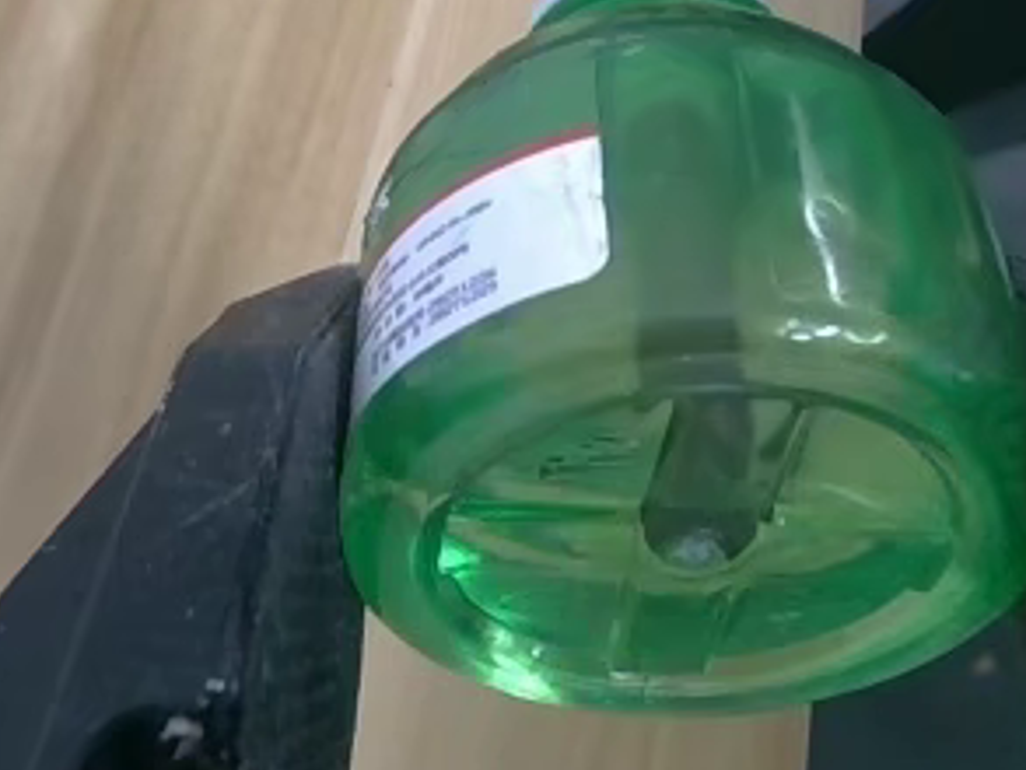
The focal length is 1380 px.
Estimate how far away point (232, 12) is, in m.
0.289
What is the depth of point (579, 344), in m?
0.073
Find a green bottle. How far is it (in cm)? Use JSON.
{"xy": [705, 435], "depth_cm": 7.6}
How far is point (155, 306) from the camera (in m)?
0.256
